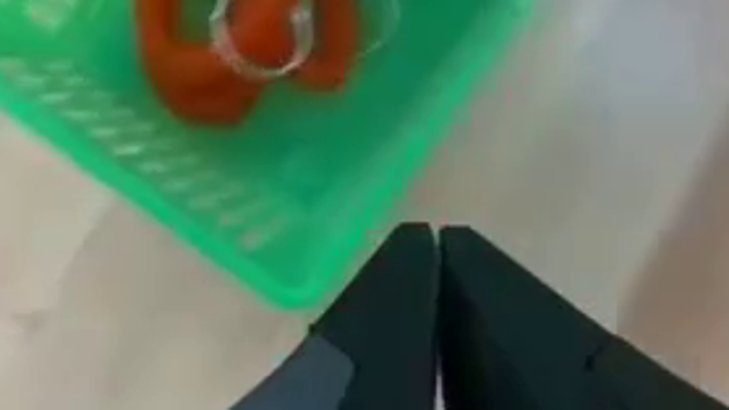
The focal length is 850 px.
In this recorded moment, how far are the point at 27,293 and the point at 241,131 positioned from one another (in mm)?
74

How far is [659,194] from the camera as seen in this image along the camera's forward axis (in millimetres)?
234

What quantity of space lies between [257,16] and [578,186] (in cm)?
9.9

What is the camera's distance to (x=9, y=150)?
9.34 inches

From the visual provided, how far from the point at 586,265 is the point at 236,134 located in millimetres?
102

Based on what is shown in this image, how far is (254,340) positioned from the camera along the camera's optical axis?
0.235m

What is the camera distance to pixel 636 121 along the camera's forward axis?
23.4cm

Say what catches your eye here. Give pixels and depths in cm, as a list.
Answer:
- orange spring keychain (244, 27): 20.6 cm

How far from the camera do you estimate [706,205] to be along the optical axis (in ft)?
0.766

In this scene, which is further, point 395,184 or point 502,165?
point 502,165

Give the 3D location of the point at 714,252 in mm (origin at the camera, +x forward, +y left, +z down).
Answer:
(233, -96, 13)

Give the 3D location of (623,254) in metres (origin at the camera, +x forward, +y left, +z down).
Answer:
(0.233, -0.071, 0.013)

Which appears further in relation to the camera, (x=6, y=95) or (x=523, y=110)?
(x=523, y=110)

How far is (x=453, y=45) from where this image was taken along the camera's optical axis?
0.758ft

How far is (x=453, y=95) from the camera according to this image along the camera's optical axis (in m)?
0.182

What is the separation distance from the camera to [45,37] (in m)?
0.220

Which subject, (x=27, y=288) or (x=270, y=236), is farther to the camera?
(x=27, y=288)

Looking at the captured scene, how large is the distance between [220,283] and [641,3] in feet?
0.465
